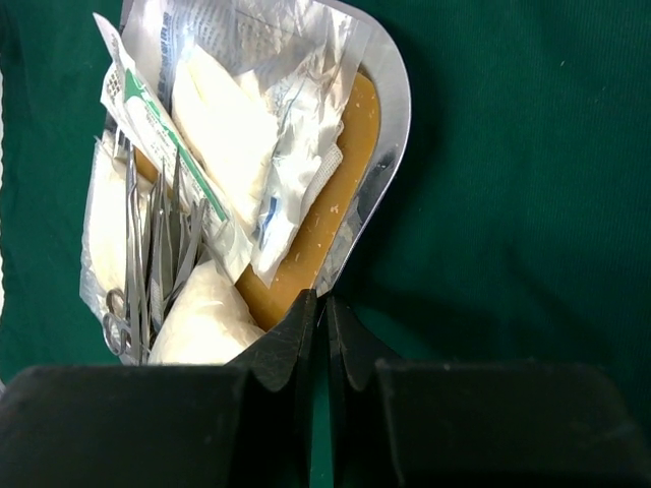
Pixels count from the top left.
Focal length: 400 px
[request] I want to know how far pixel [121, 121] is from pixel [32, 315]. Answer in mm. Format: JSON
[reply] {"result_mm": 357}
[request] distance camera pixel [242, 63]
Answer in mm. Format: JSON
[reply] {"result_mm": 153}
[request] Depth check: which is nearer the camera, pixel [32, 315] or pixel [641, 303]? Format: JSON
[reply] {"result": "pixel [641, 303]"}
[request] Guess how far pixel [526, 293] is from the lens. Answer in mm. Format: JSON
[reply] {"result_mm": 125}
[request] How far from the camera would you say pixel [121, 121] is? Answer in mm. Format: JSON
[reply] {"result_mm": 198}
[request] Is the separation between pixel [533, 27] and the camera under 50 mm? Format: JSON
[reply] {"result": false}
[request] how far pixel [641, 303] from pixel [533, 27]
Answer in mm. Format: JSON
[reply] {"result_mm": 82}
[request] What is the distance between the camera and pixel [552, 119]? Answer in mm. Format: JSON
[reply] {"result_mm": 114}
